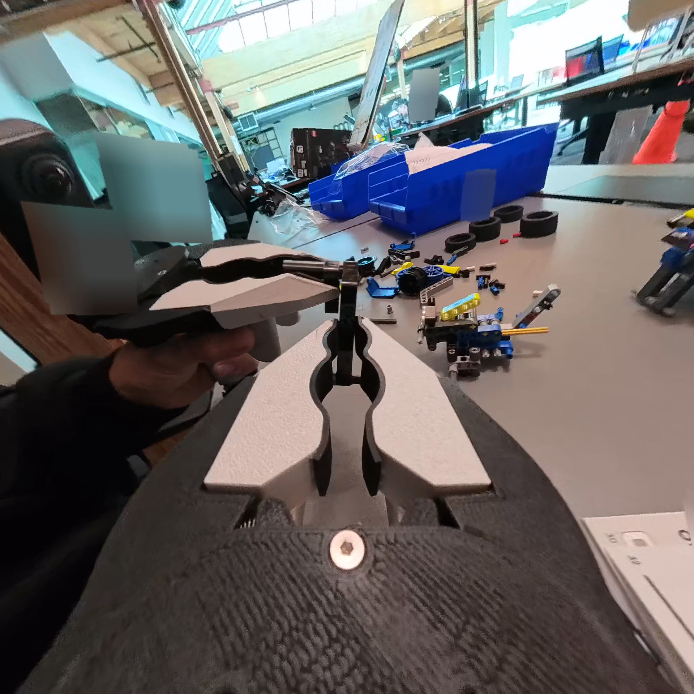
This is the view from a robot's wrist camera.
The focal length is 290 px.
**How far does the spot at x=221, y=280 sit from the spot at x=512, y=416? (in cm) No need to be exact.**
21

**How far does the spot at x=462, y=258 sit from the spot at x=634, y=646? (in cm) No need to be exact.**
42

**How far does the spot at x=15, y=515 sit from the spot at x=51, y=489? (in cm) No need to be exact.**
3

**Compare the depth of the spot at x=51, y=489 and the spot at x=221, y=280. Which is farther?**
spot at x=51, y=489

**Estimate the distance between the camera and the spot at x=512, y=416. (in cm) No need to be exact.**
19

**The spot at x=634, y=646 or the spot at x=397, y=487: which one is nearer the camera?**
spot at x=634, y=646

